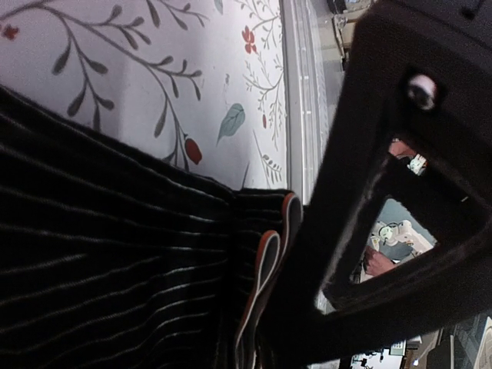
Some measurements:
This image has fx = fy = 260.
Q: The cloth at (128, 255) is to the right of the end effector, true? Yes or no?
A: No.
